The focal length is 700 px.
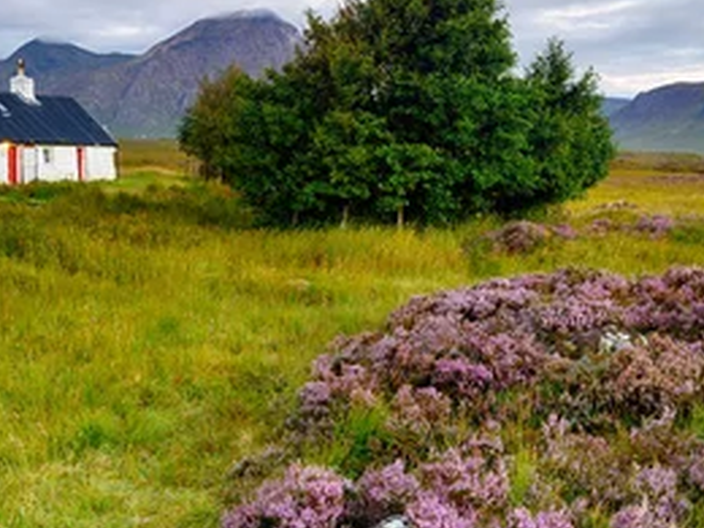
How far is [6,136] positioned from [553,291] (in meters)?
55.8

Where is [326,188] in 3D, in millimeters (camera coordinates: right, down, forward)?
(-613, -2045, 18445)

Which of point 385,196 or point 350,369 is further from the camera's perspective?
point 385,196

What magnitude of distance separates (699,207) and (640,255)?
26.8 meters

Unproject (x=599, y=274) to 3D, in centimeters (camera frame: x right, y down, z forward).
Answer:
(368, 14, 1018)

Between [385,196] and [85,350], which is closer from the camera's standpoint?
[85,350]

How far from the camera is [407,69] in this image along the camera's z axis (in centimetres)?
1912

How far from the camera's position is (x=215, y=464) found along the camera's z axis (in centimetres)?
627

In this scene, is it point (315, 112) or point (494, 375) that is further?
point (315, 112)

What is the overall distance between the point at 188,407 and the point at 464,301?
3489mm

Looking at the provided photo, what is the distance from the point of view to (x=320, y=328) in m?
9.96

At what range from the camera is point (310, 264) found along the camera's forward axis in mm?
14666

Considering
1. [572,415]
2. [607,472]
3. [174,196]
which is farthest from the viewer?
[174,196]

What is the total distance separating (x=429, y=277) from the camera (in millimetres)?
13778

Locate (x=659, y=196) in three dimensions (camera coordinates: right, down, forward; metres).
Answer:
(23.46, -5.23, 51.57)

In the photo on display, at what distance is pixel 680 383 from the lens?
19.7 feet

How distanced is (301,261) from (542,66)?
829 inches

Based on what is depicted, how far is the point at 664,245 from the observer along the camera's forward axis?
1681 cm

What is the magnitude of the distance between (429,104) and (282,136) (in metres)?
4.11

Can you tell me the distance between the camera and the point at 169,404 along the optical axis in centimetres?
747

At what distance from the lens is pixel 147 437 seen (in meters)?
6.73

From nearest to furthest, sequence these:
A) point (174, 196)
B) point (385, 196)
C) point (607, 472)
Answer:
point (607, 472) < point (385, 196) < point (174, 196)

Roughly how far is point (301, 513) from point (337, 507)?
0.70 ft
